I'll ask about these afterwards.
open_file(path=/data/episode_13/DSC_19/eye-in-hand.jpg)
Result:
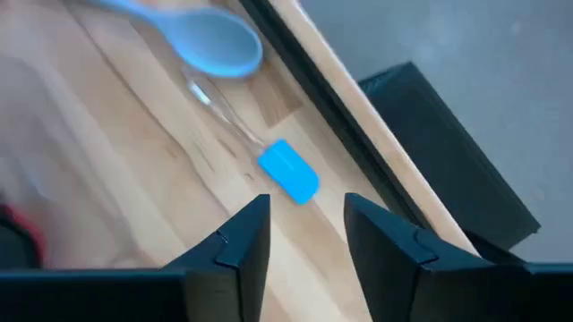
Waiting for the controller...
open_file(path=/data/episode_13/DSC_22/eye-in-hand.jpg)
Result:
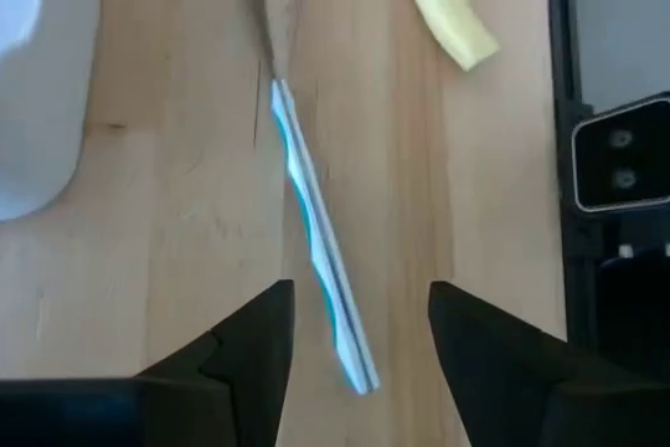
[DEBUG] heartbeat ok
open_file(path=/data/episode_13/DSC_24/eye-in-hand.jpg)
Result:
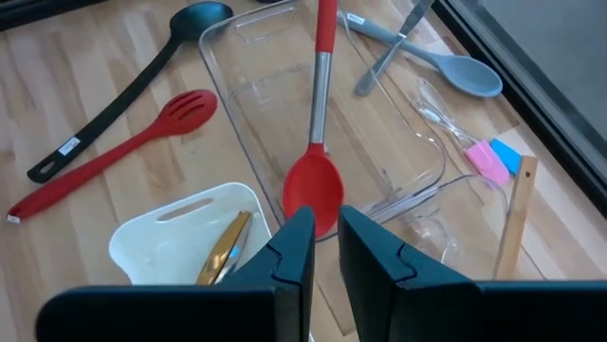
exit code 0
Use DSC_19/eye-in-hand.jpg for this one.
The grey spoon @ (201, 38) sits 10.2 in from the camera.
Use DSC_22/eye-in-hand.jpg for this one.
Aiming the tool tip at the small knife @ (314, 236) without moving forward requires 0.6 in left and 0.0 in up.
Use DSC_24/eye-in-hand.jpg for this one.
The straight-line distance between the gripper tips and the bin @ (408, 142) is 13.0 in.
